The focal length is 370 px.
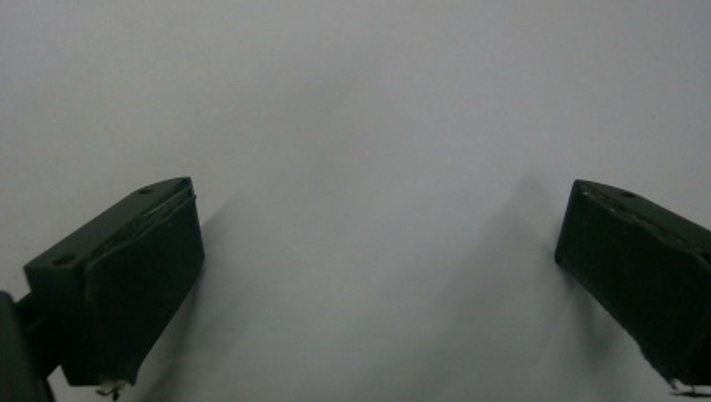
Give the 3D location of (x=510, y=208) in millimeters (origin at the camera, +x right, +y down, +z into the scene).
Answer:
(50, 2, 116)

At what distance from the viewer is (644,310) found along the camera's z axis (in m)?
0.065

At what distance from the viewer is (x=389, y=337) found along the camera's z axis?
0.100 metres

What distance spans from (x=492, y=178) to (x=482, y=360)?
0.057 meters

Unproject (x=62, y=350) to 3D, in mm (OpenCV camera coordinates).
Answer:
(-49, 25, 60)

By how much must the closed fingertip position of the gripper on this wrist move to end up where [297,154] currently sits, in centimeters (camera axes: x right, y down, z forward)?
(-2.4, -1.1, 1.3)

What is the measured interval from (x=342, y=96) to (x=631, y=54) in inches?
4.57

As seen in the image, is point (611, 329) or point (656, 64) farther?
point (656, 64)

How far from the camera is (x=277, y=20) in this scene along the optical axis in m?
0.142

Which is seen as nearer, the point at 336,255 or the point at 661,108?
the point at 336,255

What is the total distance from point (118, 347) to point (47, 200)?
74 mm

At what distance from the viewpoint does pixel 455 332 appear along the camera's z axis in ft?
0.334

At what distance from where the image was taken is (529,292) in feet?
0.351

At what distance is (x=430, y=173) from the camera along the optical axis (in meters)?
0.120

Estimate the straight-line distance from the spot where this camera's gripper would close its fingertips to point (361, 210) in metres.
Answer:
0.010

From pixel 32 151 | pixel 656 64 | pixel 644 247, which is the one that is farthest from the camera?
pixel 656 64

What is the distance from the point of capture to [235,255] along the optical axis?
107 millimetres

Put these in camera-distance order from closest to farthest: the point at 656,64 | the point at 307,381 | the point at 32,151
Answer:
1. the point at 307,381
2. the point at 32,151
3. the point at 656,64

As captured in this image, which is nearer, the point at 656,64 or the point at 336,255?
the point at 336,255

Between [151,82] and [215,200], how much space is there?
0.053 m

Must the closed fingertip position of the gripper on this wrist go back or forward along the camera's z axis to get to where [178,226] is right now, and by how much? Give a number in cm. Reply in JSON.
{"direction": "back", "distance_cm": 2.6}

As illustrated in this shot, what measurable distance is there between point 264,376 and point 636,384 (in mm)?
102

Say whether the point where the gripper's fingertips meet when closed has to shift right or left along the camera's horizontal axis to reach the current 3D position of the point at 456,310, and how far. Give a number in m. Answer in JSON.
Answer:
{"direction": "right", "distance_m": 0.024}

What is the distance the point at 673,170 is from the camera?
12.3cm

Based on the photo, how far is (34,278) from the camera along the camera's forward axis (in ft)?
0.186

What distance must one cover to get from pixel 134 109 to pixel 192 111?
19 mm

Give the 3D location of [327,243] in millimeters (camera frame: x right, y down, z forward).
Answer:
(-8, 13, 110)
